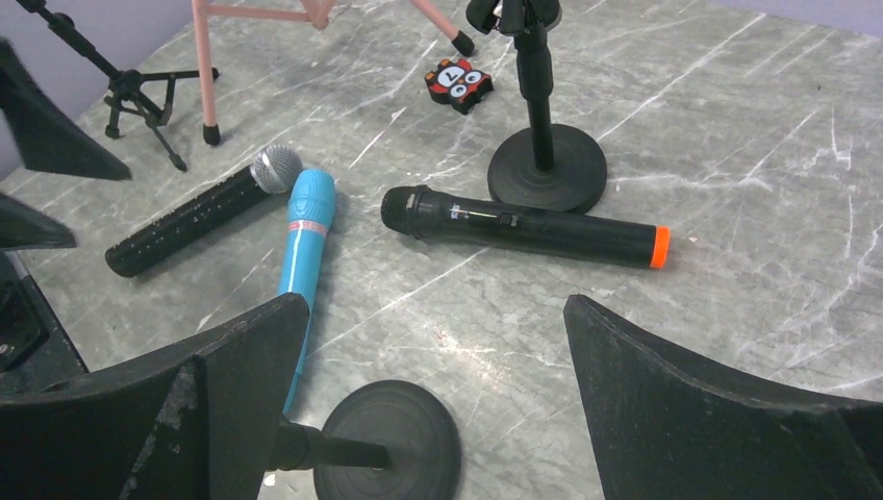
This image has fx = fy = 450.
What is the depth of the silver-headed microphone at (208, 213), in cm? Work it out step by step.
Real size: about 23.3 cm
Opposite edges: (117, 273), (297, 156)
Size in pixels = sqrt((297 - 117)^2 + (273 - 156)^2) = 215 px
Distance = focal length * real size / size in pixels = 450 * 23.3 / 215 = 48.8 cm
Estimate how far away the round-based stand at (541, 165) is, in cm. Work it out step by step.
Real size: about 10.6 cm
Opposite edges: (493, 158), (606, 175)
Size in pixels = sqrt((606 - 493)^2 + (175 - 158)^2) = 114 px
Distance = focal length * real size / size in pixels = 450 * 10.6 / 114 = 41.8 cm
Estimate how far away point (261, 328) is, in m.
0.117
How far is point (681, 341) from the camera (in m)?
0.333
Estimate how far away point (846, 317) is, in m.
0.313
